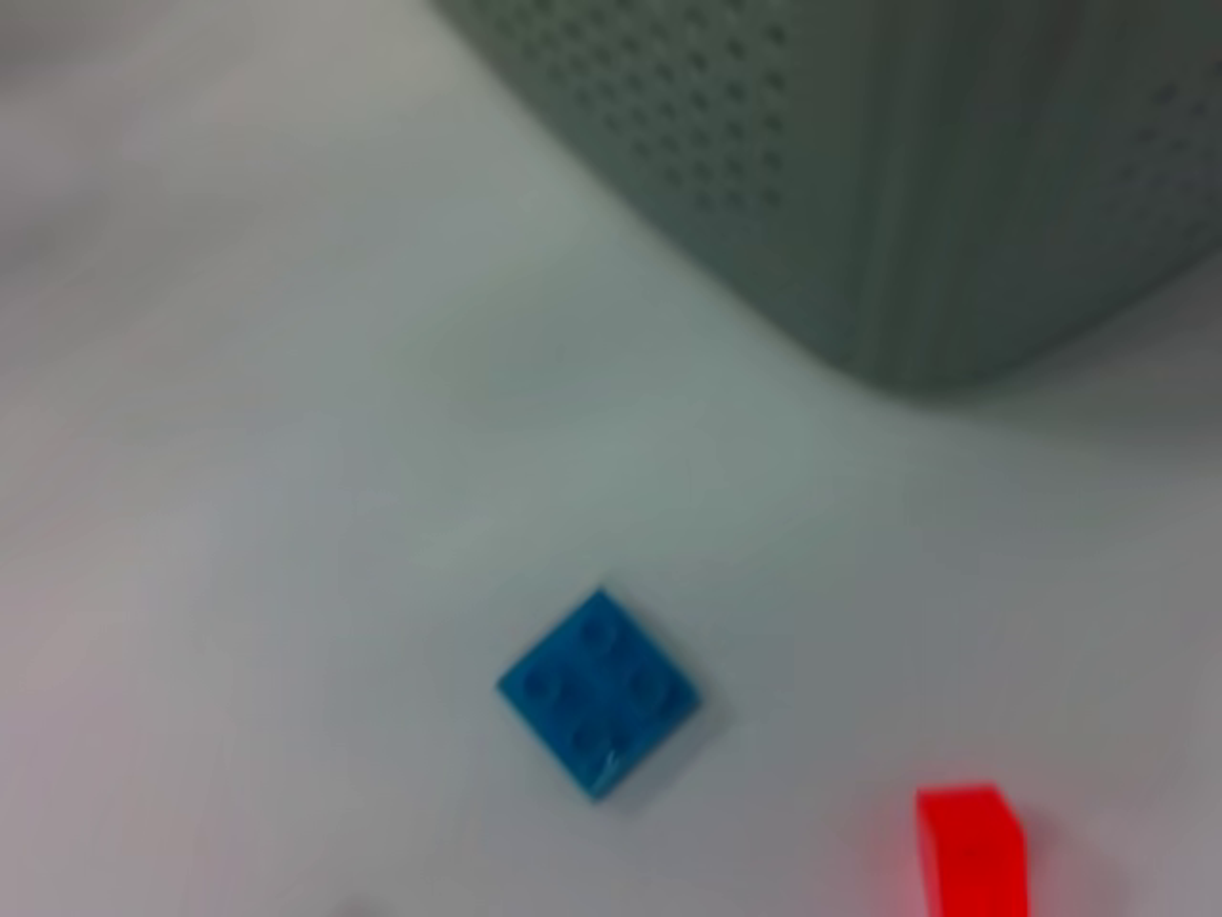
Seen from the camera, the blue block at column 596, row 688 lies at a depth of 25.0 cm.
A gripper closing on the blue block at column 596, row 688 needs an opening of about 3.1 cm.
